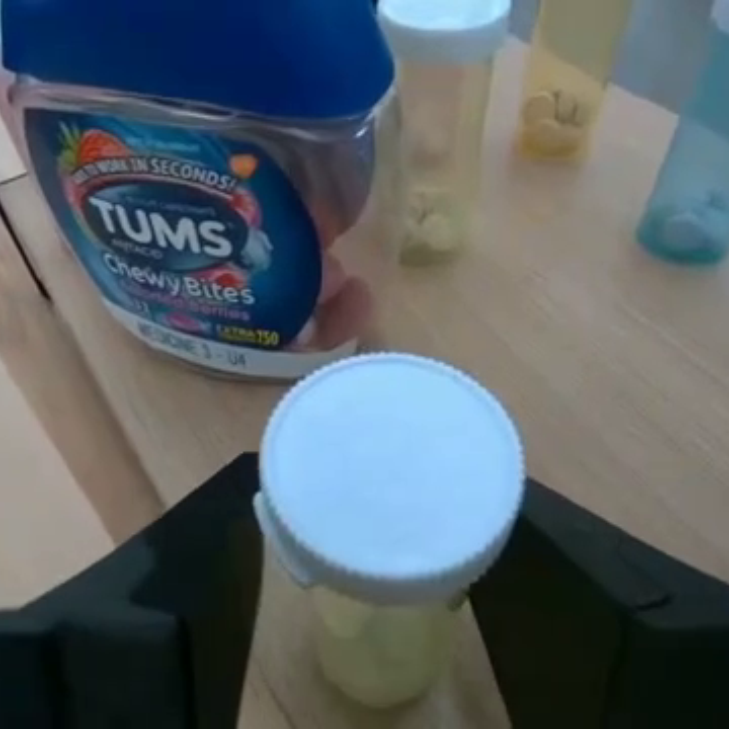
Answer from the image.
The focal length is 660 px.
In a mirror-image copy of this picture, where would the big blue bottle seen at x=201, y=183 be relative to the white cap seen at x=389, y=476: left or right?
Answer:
right
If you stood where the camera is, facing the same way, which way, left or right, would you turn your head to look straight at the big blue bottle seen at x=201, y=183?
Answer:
left
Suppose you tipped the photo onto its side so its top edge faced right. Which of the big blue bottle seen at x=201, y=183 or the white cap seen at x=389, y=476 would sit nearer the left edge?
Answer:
the white cap
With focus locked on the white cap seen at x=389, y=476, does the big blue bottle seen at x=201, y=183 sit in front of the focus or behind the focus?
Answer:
behind the focus
